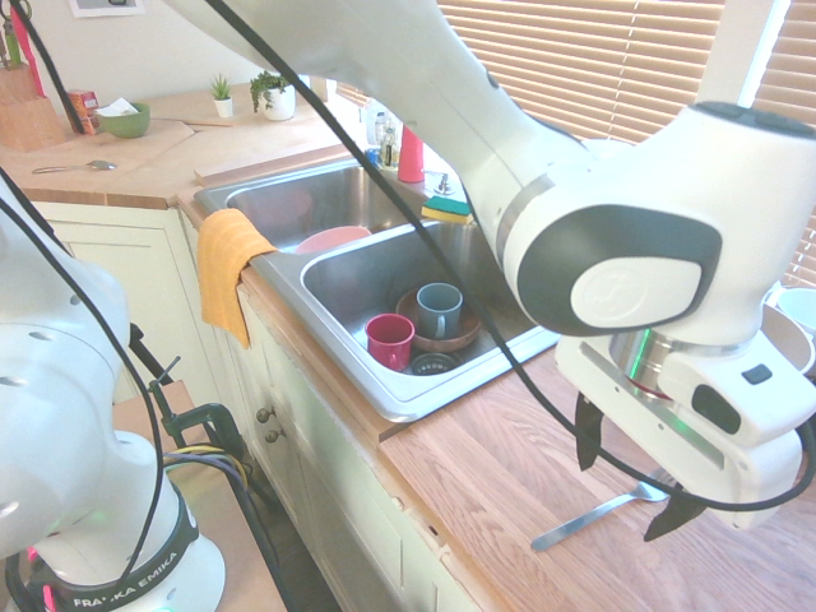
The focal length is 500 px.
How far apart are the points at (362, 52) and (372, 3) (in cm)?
3.8
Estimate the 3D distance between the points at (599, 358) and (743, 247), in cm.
16.7
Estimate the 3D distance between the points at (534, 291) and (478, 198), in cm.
10.7
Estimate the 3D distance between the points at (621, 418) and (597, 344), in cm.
6.3
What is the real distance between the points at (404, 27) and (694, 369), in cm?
26.3
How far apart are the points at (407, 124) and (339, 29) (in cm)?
12.4
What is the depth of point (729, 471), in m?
0.325
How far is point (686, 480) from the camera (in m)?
0.361
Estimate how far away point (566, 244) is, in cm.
25.5
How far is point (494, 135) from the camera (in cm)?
33.9
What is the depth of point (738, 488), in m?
0.321
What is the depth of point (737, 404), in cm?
29.5
